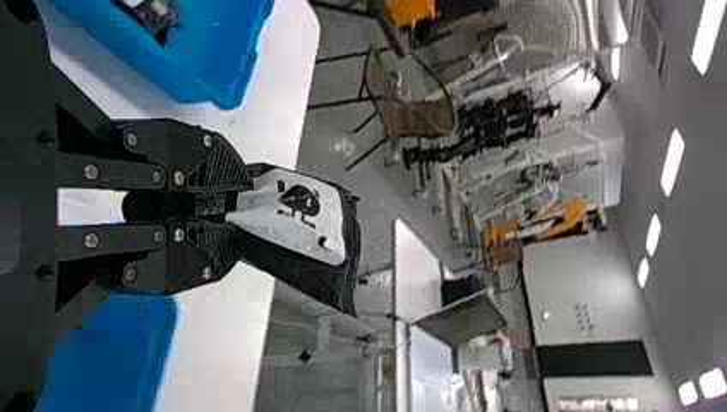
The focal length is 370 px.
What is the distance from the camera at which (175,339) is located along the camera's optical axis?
0.387 metres

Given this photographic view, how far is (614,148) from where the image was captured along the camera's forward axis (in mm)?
6001

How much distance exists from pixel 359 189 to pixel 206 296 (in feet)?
7.195

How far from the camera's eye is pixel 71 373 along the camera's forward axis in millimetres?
298

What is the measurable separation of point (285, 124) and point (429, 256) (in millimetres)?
890

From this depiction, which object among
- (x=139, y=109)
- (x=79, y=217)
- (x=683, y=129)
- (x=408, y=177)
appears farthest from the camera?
(x=683, y=129)

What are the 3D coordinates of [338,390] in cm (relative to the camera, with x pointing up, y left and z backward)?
(-93.8, 15.1, -186.9)

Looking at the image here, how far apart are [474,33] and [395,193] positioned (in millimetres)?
2960

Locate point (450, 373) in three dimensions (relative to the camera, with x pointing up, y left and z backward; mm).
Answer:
(-568, -274, -1245)

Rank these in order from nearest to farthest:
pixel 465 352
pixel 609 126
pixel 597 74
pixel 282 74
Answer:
pixel 282 74 → pixel 465 352 → pixel 597 74 → pixel 609 126

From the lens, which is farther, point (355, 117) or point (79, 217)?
point (355, 117)

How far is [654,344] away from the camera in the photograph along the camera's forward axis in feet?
21.178

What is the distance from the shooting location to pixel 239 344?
0.457 meters

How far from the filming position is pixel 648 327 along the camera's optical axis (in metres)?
6.478

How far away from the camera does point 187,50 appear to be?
48.1 cm

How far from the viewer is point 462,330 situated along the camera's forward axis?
118.9 cm

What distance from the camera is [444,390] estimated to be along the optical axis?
117.2 centimetres

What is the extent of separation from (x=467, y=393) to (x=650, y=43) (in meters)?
5.146

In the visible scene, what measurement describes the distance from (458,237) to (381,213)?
2125 millimetres

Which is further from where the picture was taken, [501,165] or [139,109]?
[501,165]

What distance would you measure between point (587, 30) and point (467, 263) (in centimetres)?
341.5

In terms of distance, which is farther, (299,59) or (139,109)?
(299,59)

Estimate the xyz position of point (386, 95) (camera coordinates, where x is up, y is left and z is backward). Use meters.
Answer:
(0.614, -0.101, -2.092)
